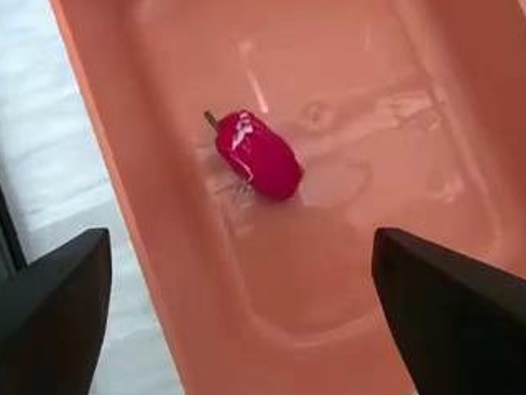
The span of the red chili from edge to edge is 2.2 cm.
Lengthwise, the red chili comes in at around 4.1 cm.
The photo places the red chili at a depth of 21.1 cm.
